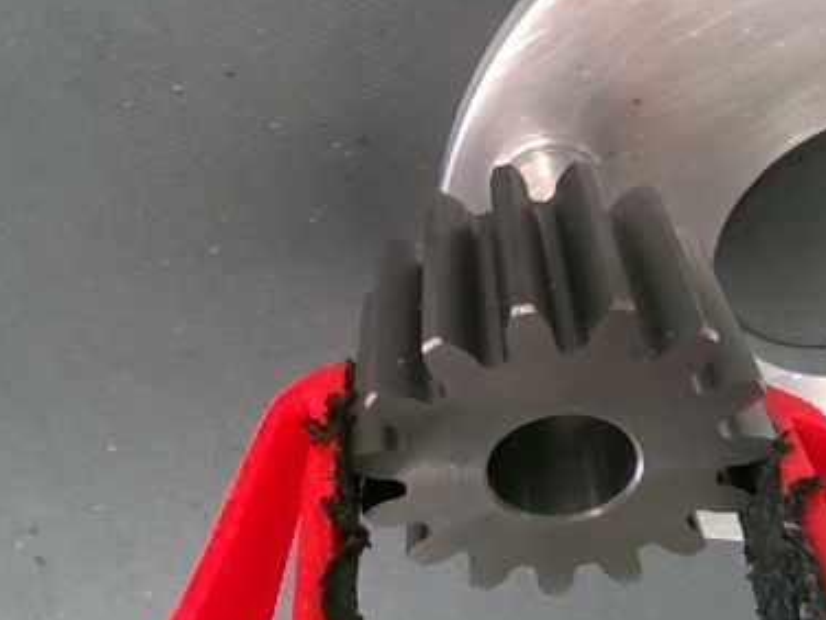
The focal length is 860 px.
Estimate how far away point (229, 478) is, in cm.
16.3
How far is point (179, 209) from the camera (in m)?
0.133
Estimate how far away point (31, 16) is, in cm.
11.8
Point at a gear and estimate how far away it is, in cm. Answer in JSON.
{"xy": [561, 390], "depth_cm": 7.9}
